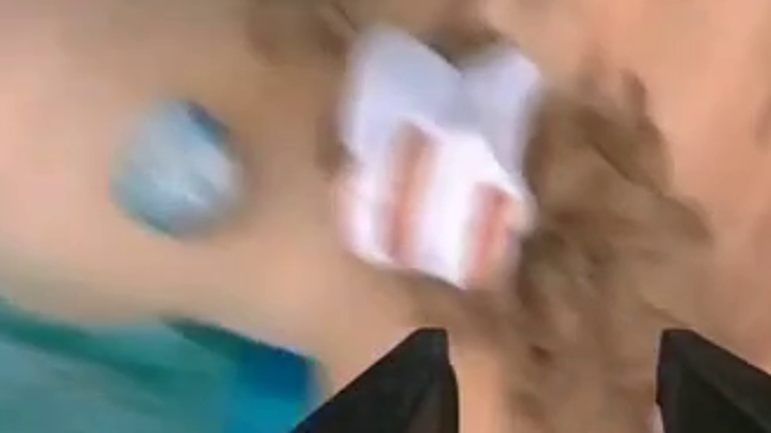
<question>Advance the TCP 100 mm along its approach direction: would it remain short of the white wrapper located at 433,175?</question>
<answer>Yes.</answer>
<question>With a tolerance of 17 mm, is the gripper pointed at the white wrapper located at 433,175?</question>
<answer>No.</answer>
